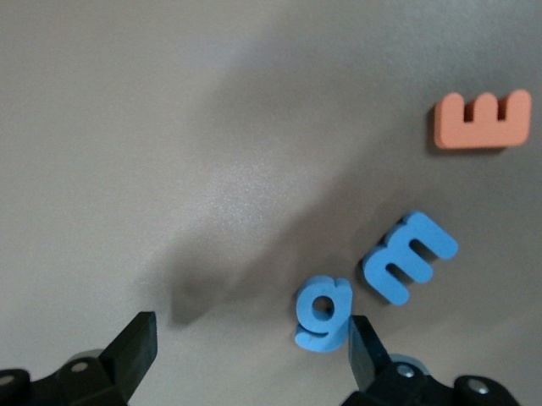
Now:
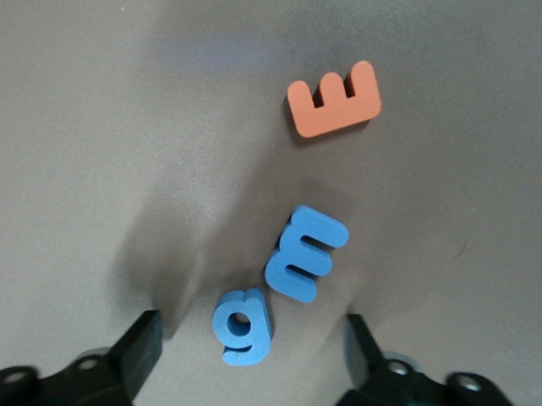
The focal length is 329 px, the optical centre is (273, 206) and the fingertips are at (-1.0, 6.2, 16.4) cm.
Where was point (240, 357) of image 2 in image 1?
[313, 341]
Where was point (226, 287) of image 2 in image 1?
[318, 269]
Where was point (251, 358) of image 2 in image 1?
[324, 345]
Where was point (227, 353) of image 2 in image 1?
[301, 335]
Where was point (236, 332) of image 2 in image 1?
[317, 315]
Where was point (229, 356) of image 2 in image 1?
[302, 338]
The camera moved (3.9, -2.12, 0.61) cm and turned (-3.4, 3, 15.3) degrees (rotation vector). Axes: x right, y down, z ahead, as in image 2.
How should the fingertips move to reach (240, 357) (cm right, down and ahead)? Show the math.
In image 1: (313, 341)
Lens distortion: small
With the camera's turn undone = (313, 341) rotated by (3.4, -3, -15.3) degrees = (326, 305)
Disparity in x = 326 - 240 = 86 px
Pixels from centre = 326 - 273 = 53 px
Depth = (focal length * move right - pixels from centre * move ahead) / disparity = (329 * 3.9 - 53 * 0.61) / 86 = (1283.1 - 32.33) / 86 = 1250.77 / 86 = 14.5 cm
Right of the camera = (x - centre x) * depth / focal length = (240 - 273) * 14.5 / 329 = -1.5 cm
Down from the camera = (y - centre y) * depth / focal length = (357 - 206) * 14.5 / 329 = 6.7 cm
Offset = (right, down, depth) - fingertips = (-1.5, 6.7, 14.5) - (-1.0, 6.2, 16.4) = (-0.5, 0.5, -1.9) cm
Would closing now pinch that exact spot? yes
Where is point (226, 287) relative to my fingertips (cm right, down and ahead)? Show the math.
In image 1: (318, 269)
Lens distortion: small
With the camera's turn undone = (318, 269) rotated by (3.4, -3, -15.3) degrees = (313, 237)
Disparity in x = 313 - 226 = 87 px
Pixels from centre = 313 - 273 = 40 px
Depth = (focal length * move right - pixels from centre * move ahead) / disparity = (329 * 3.9 - 40 * 0.61) / 87 = (1283.1 - 24.4) / 87 = 1258.7 / 87 = 14.5 cm
Right of the camera = (x - centre x) * depth / focal length = (226 - 273) * 14.5 / 329 = -2.1 cm
Down from the camera = (y - centre y) * depth / focal length = (287 - 206) * 14.5 / 329 = 3.6 cm
Offset = (right, down, depth) - fingertips = (-2.1, 3.6, 14.5) - (-1.0, 6.2, 16.4) = (-1.1, -2.6, -1.9) cm
Would closing now pinch that exact spot? no
